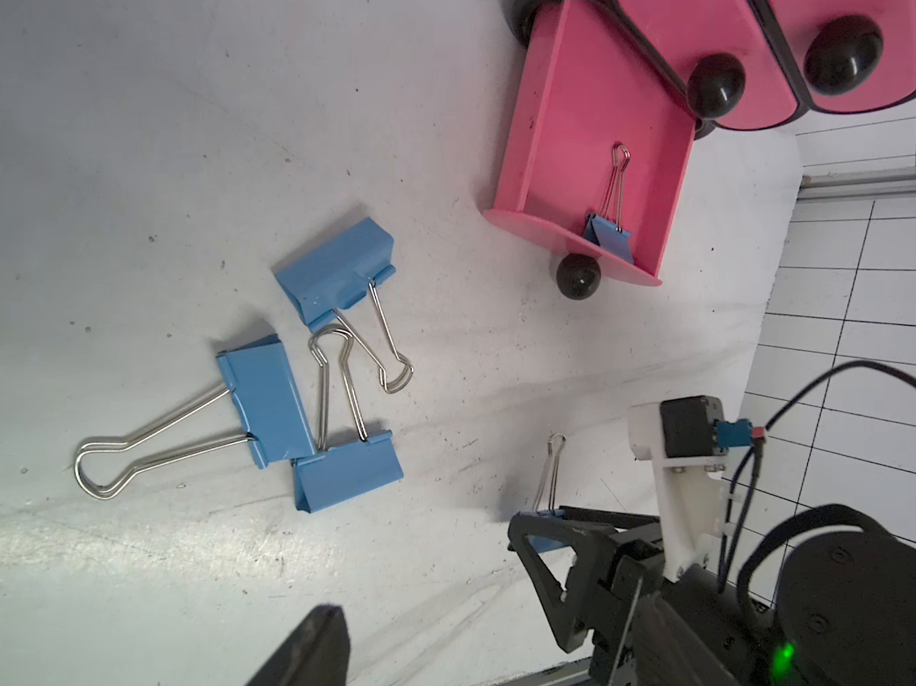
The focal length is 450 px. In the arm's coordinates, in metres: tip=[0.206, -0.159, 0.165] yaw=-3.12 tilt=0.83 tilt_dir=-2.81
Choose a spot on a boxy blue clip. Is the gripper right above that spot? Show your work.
Boxy blue clip: at (260, 385)
Where the gripper would land: (225, 427)
Error right in the image: about 0.011 m
Error up in the image: about 0.018 m
Image right, in the arm's axes = (cos(yaw), sin(yaw)) = (cos(-3.12), sin(-3.12)) = (-1.000, -0.022)
Image up, in the arm's axes = (-sin(yaw), cos(yaw)) = (0.022, -1.000)
Move = error right * image right + error up * image up = 0.011 * (-1.000, -0.022) + 0.018 * (0.022, -1.000) = (-0.011, -0.018) m
New position = tip + move = (0.206, -0.159) + (-0.011, -0.018) = (0.195, -0.177) m
Length of the move = sqrt((-0.011)^2 + (-0.018)^2) = 0.021 m
Lined up (within 0.02 m)? 0.021 >= 0.02, so no
